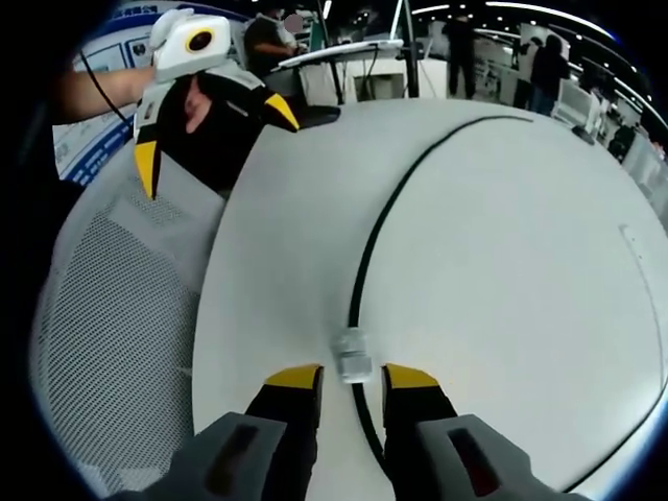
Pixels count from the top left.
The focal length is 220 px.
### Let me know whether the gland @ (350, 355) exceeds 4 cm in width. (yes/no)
no

